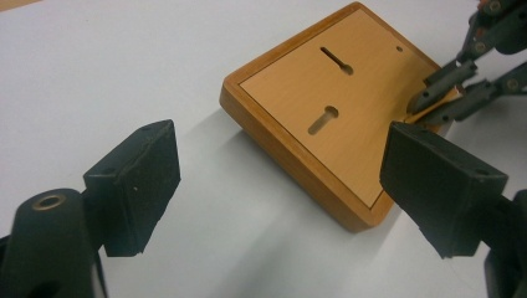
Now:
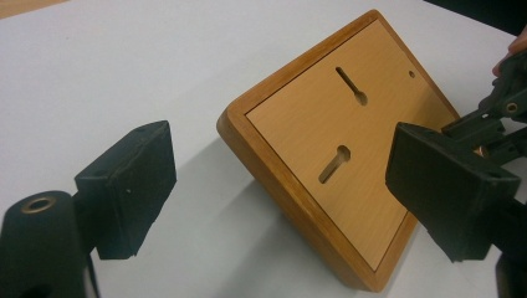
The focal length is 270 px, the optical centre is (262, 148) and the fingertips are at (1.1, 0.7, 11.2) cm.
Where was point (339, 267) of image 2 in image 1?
[336, 208]
